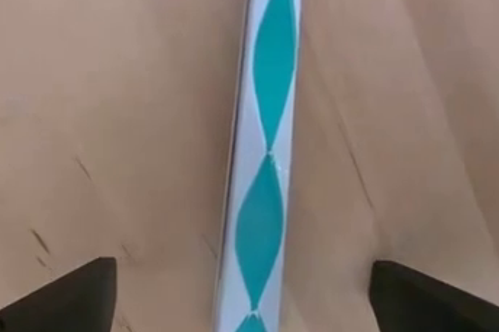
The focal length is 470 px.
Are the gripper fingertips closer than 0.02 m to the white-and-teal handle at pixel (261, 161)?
No.
